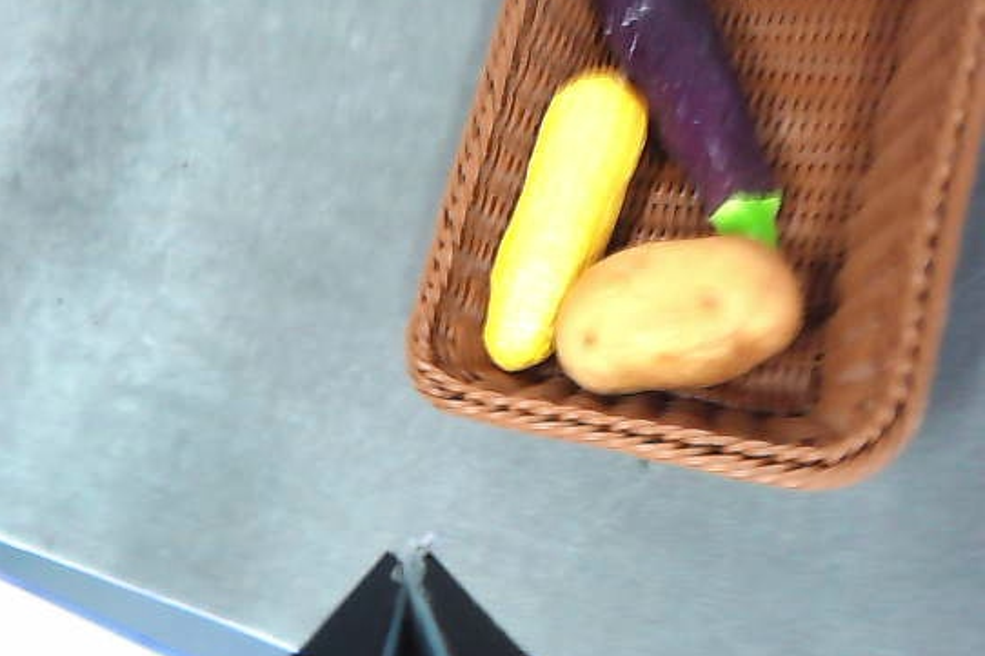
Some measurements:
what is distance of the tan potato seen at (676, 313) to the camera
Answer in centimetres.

30.6 centimetres.

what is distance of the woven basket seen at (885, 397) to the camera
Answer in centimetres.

26.9 centimetres.

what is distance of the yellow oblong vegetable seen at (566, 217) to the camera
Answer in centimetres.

34.8 centimetres.

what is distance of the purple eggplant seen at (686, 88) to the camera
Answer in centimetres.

34.5 centimetres.

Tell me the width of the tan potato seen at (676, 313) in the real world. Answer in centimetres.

5.8 centimetres.

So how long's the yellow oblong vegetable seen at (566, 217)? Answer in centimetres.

13.7 centimetres.

